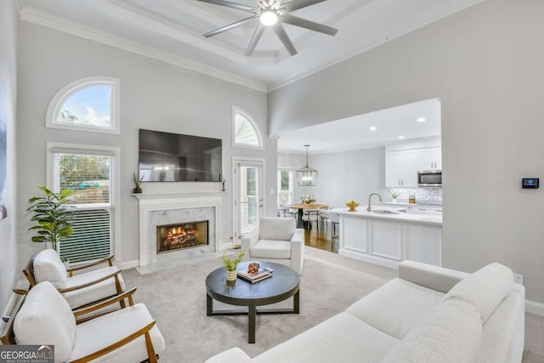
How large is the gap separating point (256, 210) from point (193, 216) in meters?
1.61

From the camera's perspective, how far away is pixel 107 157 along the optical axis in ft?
13.3

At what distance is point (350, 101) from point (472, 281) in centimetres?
371

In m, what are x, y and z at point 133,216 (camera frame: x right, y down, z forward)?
(-2.39, 0.60, 4.25)

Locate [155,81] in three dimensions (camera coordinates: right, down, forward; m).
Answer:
(-2.14, -1.85, 4.55)

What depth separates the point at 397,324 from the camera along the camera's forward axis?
170cm

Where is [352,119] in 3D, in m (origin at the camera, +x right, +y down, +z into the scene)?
(1.53, -1.18, 4.71)

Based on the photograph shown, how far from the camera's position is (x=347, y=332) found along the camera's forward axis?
5.33ft

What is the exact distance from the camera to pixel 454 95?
3.30 m

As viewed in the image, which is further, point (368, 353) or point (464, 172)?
point (464, 172)

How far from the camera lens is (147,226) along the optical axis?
171 inches

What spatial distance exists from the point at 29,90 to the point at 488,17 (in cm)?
609

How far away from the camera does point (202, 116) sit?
17.0 feet

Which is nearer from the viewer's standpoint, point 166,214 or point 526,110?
point 526,110

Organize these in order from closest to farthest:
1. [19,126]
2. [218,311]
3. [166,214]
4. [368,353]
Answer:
[368,353], [218,311], [19,126], [166,214]

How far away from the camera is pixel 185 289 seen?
3.37 m

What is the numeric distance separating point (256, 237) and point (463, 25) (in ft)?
13.6

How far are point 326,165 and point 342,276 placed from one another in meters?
7.16

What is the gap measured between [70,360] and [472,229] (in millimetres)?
4124

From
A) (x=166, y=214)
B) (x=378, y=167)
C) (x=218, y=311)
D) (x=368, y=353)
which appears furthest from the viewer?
(x=378, y=167)

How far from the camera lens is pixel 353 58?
174 inches

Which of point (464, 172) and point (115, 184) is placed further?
point (115, 184)

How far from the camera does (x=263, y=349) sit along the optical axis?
2139 millimetres
